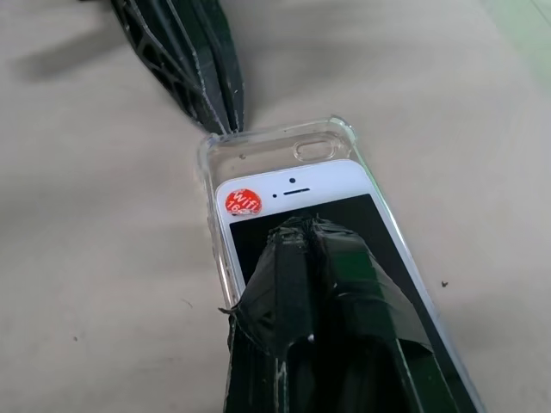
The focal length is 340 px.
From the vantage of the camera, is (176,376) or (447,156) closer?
(176,376)

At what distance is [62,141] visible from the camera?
11.3 cm

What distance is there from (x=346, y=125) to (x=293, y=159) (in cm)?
2.6

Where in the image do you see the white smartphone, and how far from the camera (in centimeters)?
(302, 185), 11.5 centimeters

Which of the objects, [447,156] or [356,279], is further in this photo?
[447,156]

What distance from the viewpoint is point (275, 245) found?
0.082 m

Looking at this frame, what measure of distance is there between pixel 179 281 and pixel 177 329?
0.014m

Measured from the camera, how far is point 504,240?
11.5 centimetres

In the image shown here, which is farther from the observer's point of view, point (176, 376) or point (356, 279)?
point (176, 376)

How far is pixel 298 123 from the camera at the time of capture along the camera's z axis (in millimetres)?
126

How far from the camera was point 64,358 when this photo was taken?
0.088 meters

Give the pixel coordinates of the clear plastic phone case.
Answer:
(284, 142)

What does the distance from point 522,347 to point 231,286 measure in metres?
0.090

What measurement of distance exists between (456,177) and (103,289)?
0.406ft

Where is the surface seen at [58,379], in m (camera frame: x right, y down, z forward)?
(-0.054, 0.045, 0.086)

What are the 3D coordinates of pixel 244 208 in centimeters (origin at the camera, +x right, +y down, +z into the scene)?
(-0.9, 0.1, 10.8)

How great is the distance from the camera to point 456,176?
0.405ft

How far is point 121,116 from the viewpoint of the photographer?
11.7cm

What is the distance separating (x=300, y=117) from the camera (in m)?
0.127
